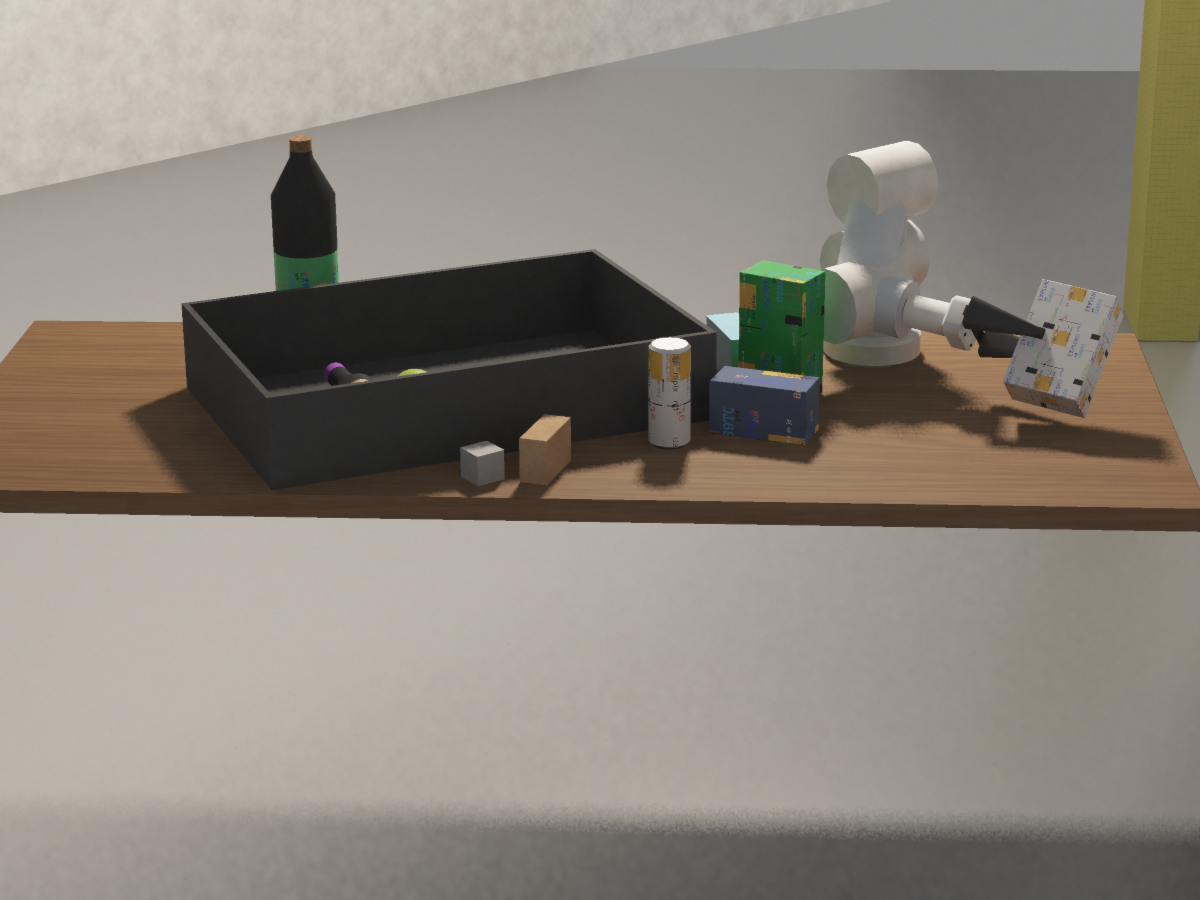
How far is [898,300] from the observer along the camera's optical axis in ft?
11.335

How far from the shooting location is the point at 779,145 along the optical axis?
7111 mm

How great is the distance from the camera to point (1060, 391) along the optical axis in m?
3.335

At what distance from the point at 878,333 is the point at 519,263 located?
20.05 inches

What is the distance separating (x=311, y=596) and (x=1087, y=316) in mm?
1571

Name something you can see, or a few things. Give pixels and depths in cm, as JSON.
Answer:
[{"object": "block", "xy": [482, 463], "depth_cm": 321.0}]

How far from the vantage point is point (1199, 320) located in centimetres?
555.8

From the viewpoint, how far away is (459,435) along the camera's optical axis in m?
3.286

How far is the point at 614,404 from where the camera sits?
3359mm

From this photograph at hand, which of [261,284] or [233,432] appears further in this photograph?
[261,284]

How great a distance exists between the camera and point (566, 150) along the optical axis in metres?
7.076

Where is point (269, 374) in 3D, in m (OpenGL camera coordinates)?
(-0.450, 0.103, -3.584)

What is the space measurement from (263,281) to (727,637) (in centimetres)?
213.7

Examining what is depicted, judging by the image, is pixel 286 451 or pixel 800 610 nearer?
pixel 286 451

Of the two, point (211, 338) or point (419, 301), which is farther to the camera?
point (419, 301)

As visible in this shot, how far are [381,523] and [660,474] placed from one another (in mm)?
1515

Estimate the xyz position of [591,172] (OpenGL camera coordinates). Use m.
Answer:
(-0.022, 0.725, -6.867)

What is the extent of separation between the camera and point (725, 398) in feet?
11.009
